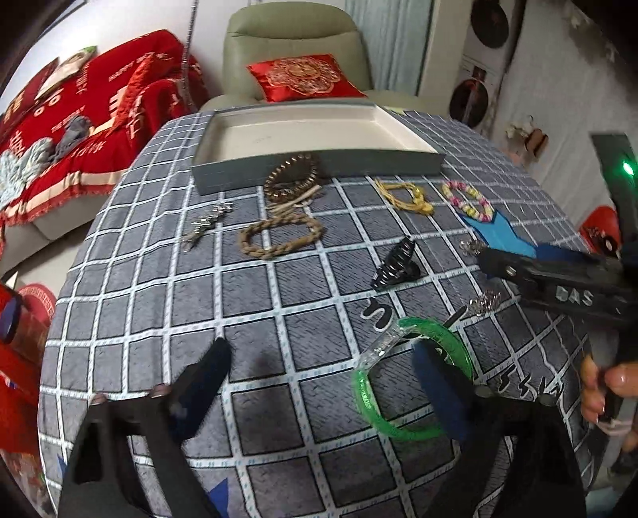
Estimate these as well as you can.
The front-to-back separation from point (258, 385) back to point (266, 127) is 21 cm.
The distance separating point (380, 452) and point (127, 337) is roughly 18 cm.
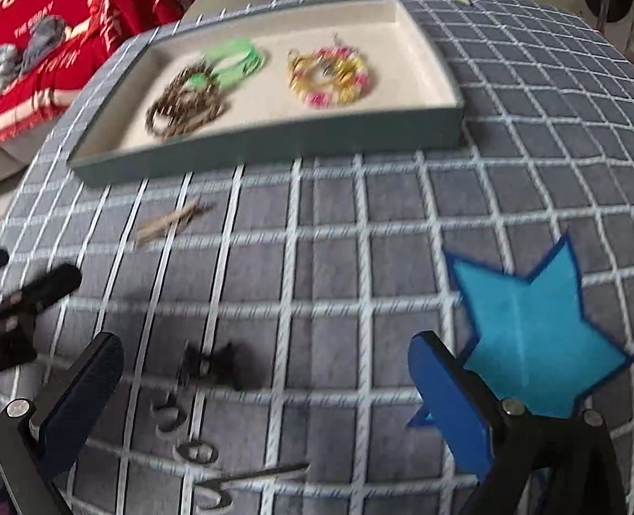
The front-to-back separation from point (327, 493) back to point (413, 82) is 12 cm.
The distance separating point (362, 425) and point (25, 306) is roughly 17 cm.
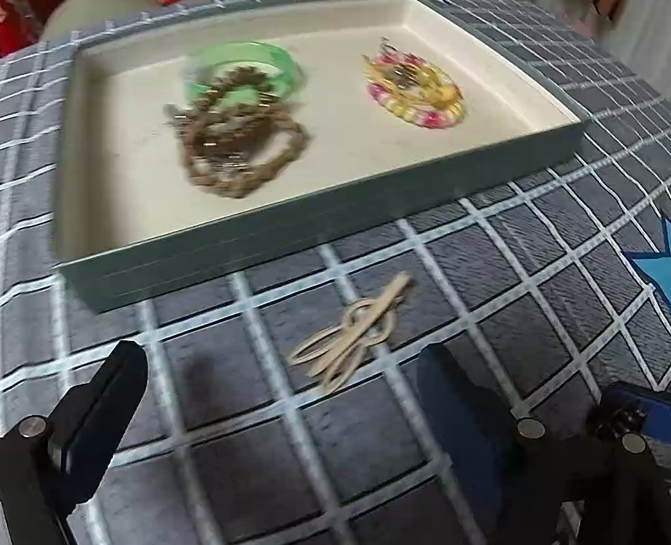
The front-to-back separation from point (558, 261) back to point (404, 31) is 13 cm.
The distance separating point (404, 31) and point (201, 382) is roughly 33 cm.
